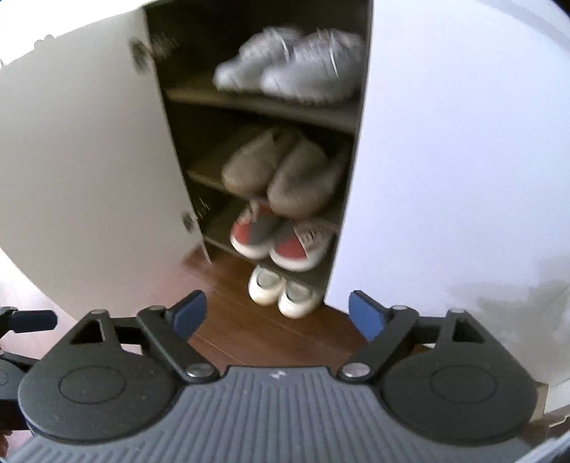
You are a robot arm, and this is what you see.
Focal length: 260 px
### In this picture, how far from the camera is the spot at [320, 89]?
Roughly 36.2 cm from the viewpoint.

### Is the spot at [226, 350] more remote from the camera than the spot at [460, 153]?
yes

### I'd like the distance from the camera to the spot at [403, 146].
It's 29.3 cm away.

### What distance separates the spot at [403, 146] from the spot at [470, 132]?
Roughly 9.0 cm.

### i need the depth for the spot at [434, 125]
The spot at [434, 125] sits about 25.2 cm away.

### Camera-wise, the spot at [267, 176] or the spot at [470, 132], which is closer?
That would be the spot at [470, 132].

